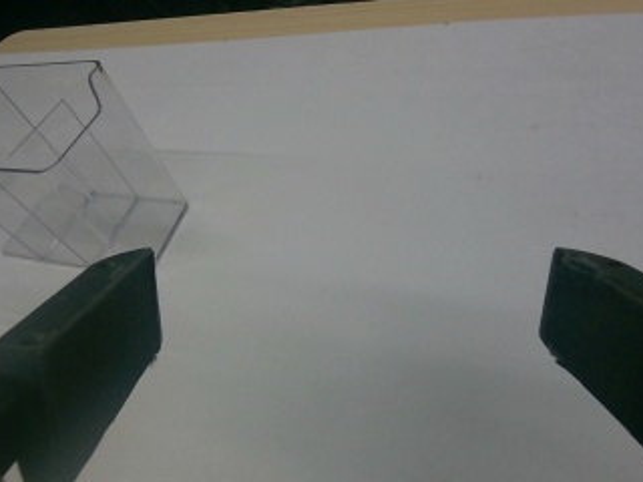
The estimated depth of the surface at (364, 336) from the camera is 20.2 cm.
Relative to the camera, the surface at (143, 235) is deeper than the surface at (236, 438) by 5.8 cm.
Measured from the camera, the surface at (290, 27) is 42.4 cm away.
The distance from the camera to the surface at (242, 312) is 22.2 cm.
